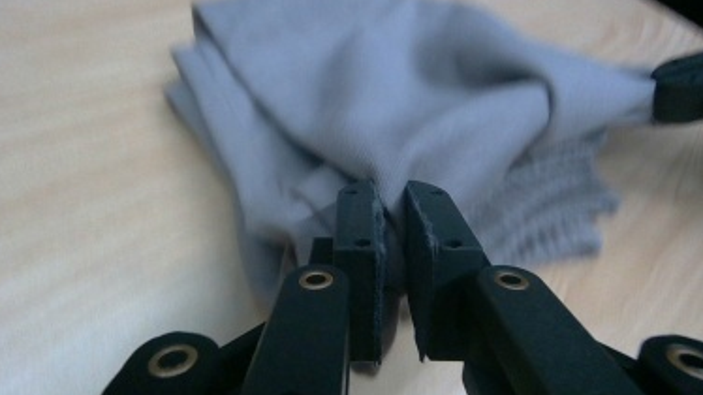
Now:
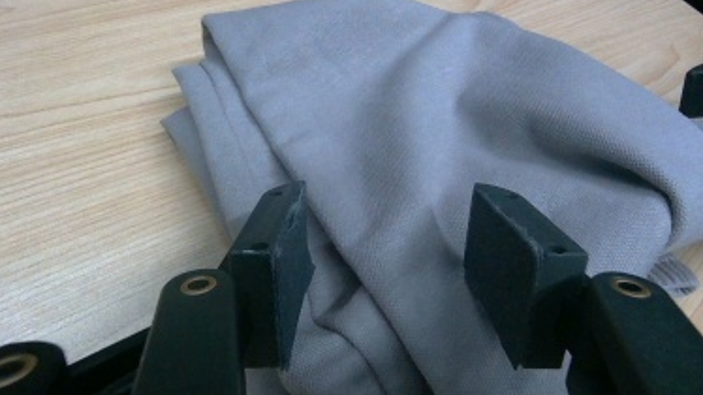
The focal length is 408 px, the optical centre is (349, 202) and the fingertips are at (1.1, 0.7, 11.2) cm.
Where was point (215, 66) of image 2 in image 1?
[205, 43]
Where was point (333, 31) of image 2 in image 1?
[300, 10]
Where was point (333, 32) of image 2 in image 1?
[300, 12]
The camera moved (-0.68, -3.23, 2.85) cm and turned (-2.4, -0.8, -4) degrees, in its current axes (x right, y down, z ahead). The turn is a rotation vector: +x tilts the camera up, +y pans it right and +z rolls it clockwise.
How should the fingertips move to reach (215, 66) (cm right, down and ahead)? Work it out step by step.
In image 1: (205, 43)
Lens distortion: small
Corrected for the turn = (205, 43) rotated by (2.4, 0.8, 4) degrees = (221, 14)
Disparity in y = 14 - 66 = -52 px
Pixels from centre = 14 - 202 = -188 px
Depth = (focal length * move down - pixels from centre * move ahead) / disparity = (408 * (-3.23) - (-188) * 2.85) / (-52) = (-1317.84 - (-535.8)) / (-52) = -782.04 / (-52) = 15.0 cm
Right of the camera = (x - centre x) * depth / focal length = (215 - 349) * 15.0 / 408 = -4.9 cm
Down from the camera = (y - centre y) * depth / focal length = (66 - 202) * 15.0 / 408 = -5.0 cm
Offset = (right, down, depth) - fingertips = (-4.9, -5.0, 15.0) - (1.1, 0.7, 11.2) = (-6.0, -5.7, 3.8) cm
Between the fingers? no
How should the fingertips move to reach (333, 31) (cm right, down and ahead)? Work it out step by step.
In image 1: (300, 10)
Lens distortion: small
Corrected for the turn = (300, 10) rotated by (2.4, 0.8, 4) degrees = (319, -14)
Disparity in y = -14 - 31 = -45 px
Pixels from centre = -14 - 202 = -216 px
Depth = (focal length * move down - pixels from centre * move ahead) / disparity = (408 * (-3.23) - (-216) * 2.85) / (-45) = (-1317.84 - (-615.6)) / (-45) = -702.24 / (-45) = 15.6 cm
Right of the camera = (x - centre x) * depth / focal length = (333 - 349) * 15.6 / 408 = -0.6 cm
Down from the camera = (y - centre y) * depth / focal length = (31 - 202) * 15.6 / 408 = -6.5 cm
Offset = (right, down, depth) - fingertips = (-0.6, -6.5, 15.6) - (1.1, 0.7, 11.2) = (-1.7, -7.2, 4.4) cm
Between the fingers? no
